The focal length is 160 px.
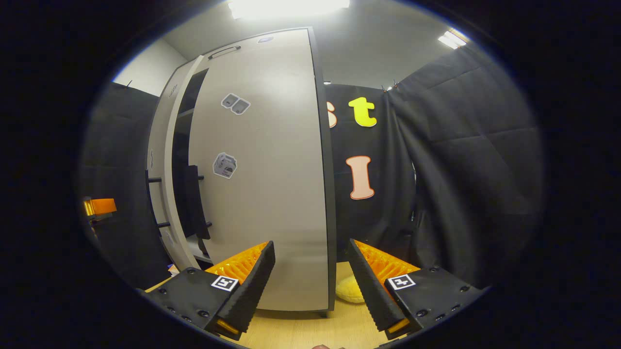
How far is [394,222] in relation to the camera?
89.6 cm

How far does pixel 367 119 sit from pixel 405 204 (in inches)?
27.13

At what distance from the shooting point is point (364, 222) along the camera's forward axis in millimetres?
898

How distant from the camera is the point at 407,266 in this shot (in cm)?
7.8

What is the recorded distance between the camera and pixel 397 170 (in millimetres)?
901

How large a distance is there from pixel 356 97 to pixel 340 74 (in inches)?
10.83

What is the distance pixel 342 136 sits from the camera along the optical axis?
2.927ft

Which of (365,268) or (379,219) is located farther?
(379,219)

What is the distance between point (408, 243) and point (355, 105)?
112.0 centimetres

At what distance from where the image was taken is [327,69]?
91.9 cm

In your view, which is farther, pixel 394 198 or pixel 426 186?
pixel 394 198

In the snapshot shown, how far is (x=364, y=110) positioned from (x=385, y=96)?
0.945 feet

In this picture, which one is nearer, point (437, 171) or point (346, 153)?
point (437, 171)

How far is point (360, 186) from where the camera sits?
35.14 inches

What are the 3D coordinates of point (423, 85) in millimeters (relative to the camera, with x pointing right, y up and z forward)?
(653, 612, 556)

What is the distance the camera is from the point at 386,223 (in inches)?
36.27

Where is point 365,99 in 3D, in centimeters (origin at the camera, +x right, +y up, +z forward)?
(39.2, 65.2, 93.7)
